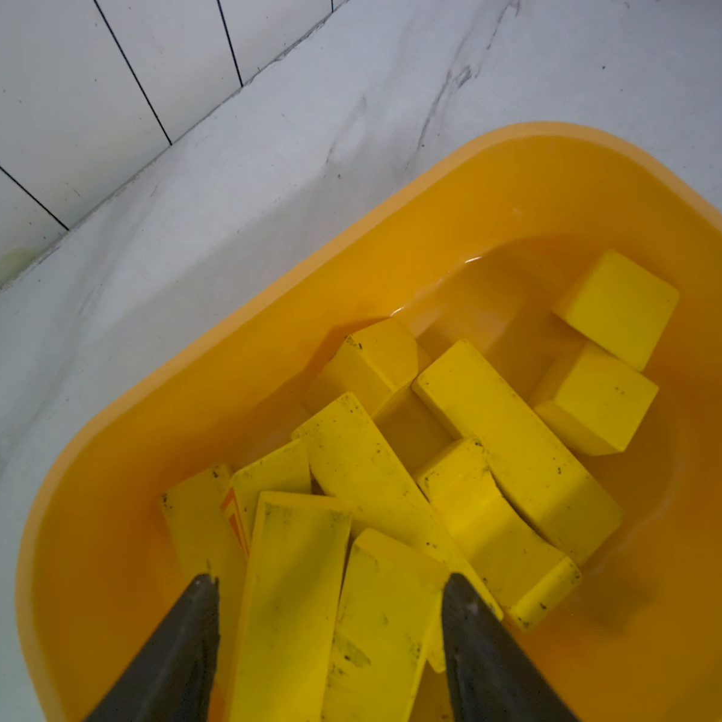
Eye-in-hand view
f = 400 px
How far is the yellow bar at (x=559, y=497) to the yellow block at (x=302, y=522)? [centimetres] 10.2
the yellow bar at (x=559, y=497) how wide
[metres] 0.028
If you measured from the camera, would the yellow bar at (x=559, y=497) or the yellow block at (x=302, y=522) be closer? yellow block
